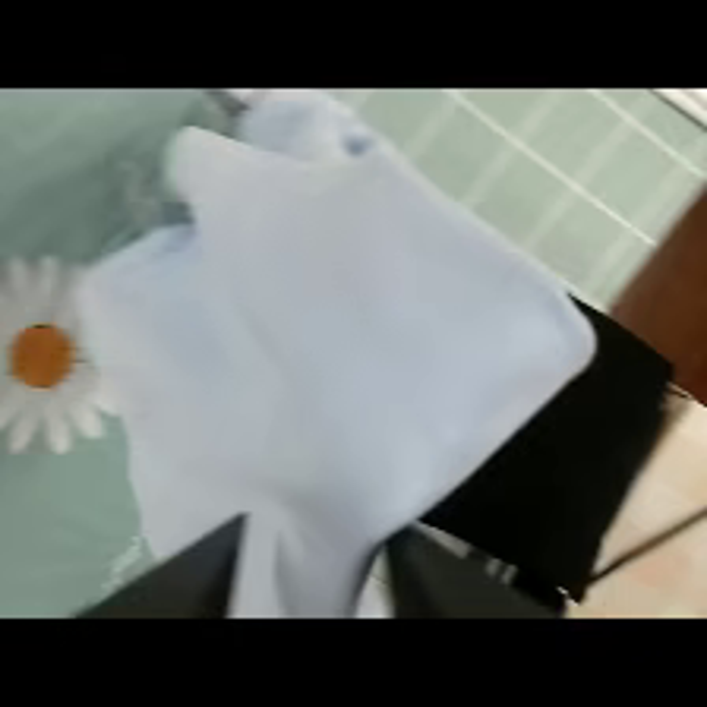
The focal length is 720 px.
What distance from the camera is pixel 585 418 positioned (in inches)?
20.42

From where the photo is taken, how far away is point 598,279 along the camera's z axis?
49.0 cm

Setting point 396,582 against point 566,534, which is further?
point 566,534

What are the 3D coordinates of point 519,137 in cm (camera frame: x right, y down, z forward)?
(13.9, -16.8, 47.6)

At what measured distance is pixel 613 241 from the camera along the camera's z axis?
0.488 m

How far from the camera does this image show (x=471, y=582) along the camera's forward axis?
14.8 centimetres

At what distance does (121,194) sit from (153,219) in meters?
0.024

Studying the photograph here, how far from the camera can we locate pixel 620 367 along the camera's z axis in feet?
1.683

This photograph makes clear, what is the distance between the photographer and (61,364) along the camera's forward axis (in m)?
0.465

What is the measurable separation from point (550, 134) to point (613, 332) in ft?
0.466

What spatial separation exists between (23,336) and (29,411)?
4.9cm

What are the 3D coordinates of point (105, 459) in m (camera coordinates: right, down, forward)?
(-0.134, 0.044, 0.480)

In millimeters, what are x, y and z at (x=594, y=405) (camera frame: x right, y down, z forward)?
(206, 9, 518)

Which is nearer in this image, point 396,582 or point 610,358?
point 396,582

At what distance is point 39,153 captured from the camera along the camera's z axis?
17.90 inches

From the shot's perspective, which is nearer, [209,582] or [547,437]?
[209,582]

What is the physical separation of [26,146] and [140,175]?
0.075m

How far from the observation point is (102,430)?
477mm

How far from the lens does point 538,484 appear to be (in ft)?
1.707

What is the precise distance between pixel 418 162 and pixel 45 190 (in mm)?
237

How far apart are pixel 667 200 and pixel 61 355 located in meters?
0.413
